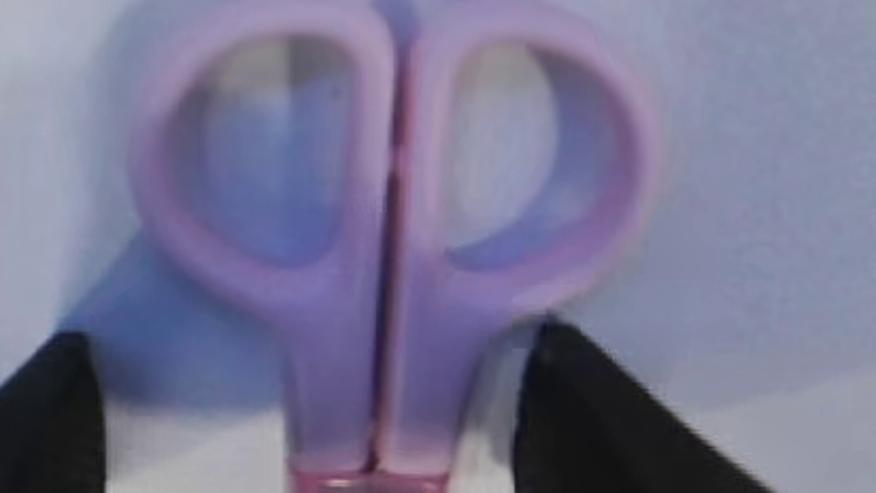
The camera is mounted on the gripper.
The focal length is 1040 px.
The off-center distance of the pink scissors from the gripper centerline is 9 mm right.
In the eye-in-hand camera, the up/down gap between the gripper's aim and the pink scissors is 8 mm up.
